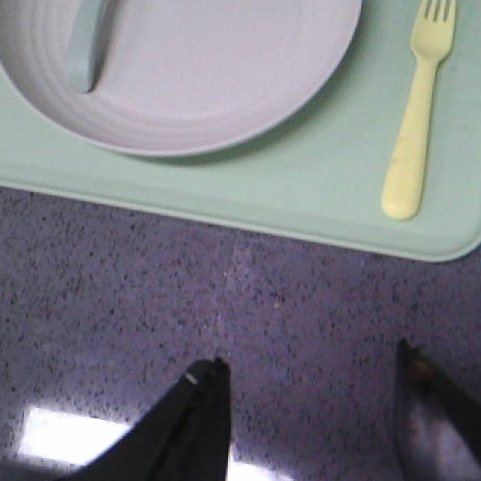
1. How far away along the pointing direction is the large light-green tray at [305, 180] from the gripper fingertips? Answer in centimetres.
21.7 cm
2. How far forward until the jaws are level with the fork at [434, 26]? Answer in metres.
0.272 m
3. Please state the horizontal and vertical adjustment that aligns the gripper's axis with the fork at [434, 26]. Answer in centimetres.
right 8.1 cm / up 8.2 cm
